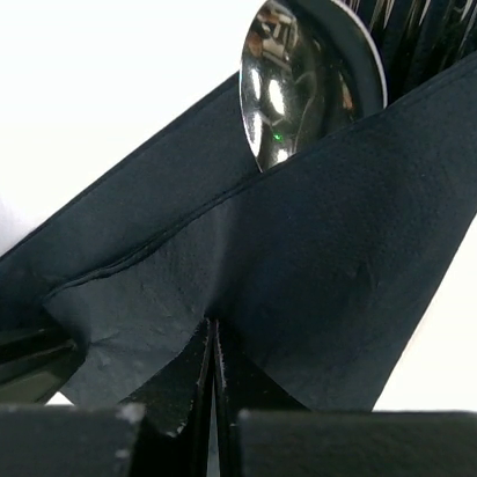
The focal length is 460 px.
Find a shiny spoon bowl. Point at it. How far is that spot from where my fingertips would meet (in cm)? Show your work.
Where the fingertips would meet: pixel (210, 332), depth ≈ 14.9 cm
Shiny spoon bowl: pixel (312, 78), depth ≈ 10.3 cm
Ahead = object depth - fingertip depth = 10.3 - 14.9 = -4.6 cm
Right of the fingertips ≈ 2.4 cm
Down from the fingertips ≈ -6.4 cm
Total distance = √(ahead² + right² + down²) = √((-4.6)² + 2.4² + (-6.4)²) = 8.2 cm
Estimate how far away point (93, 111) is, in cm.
13.2
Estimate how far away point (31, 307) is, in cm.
17.3
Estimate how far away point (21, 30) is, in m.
0.13
